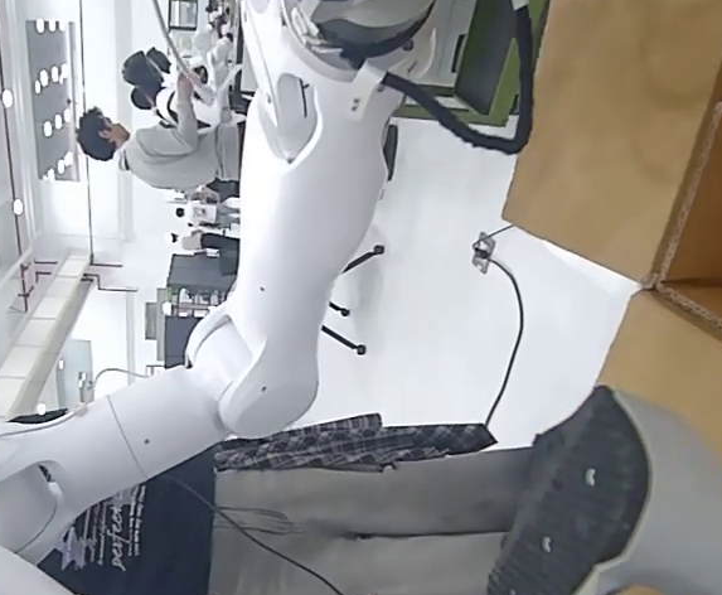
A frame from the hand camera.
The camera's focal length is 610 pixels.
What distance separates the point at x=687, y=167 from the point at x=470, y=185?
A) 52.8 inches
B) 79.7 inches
B
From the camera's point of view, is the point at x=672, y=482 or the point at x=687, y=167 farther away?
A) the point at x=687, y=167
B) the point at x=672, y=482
A
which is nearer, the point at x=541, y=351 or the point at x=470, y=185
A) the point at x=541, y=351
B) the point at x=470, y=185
A
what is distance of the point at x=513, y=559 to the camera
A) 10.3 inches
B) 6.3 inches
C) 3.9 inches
C
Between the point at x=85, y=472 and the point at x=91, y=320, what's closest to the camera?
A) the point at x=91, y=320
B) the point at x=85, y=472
B
